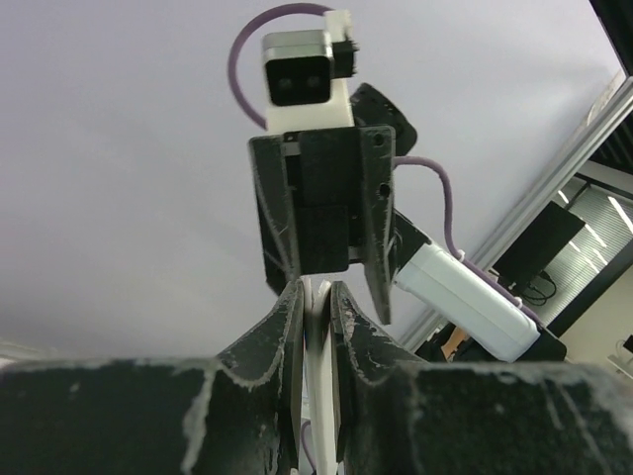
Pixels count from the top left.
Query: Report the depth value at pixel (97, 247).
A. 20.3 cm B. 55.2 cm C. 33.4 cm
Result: B. 55.2 cm
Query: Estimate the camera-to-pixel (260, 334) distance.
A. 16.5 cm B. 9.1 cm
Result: B. 9.1 cm
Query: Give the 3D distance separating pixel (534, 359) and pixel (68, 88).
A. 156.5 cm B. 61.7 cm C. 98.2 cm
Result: B. 61.7 cm
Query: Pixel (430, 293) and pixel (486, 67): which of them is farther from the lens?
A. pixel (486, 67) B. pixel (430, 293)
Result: A. pixel (486, 67)
